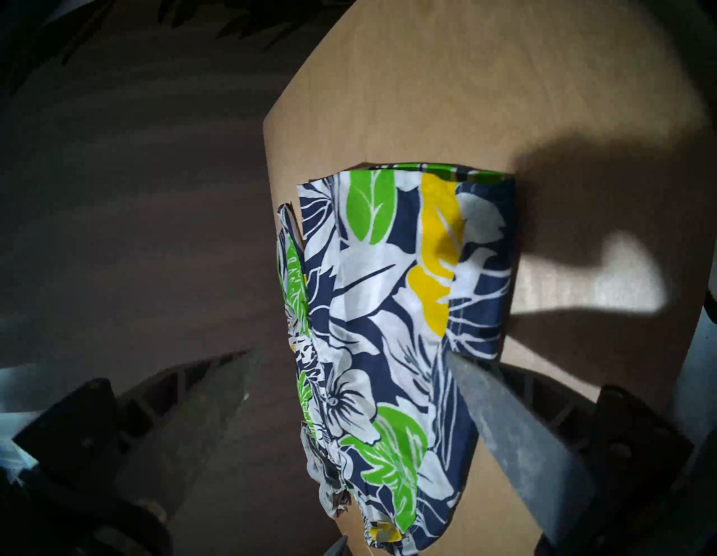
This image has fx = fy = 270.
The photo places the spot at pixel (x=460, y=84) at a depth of 115 mm.
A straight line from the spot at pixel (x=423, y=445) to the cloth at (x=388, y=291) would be 123 mm long.
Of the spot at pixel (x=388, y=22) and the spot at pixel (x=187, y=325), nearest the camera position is the spot at pixel (x=388, y=22).
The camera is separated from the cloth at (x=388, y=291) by 209 mm.
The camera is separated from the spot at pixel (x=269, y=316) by 1149 mm.
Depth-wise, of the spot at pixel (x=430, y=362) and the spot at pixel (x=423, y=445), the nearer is the spot at pixel (x=430, y=362).
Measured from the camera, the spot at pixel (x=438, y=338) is 163 mm away.
